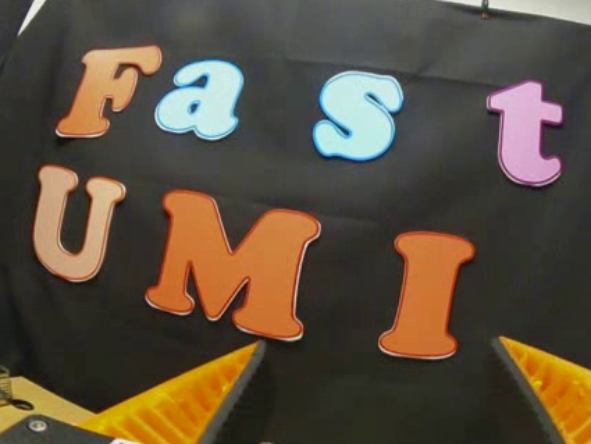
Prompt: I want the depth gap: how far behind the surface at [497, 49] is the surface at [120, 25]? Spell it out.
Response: two hundred three millimetres

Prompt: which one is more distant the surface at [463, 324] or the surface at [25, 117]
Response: the surface at [25, 117]

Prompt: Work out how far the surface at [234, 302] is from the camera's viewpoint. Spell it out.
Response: nine hundred thirty-three millimetres

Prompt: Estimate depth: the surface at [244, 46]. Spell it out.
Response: one thousand twenty-five millimetres

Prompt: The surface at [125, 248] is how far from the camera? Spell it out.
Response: nine hundred ninety-two millimetres

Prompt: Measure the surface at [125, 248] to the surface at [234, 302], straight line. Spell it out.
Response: two hundred eighty-nine millimetres

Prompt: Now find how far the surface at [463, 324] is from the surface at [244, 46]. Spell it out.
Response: eight hundred sixty millimetres

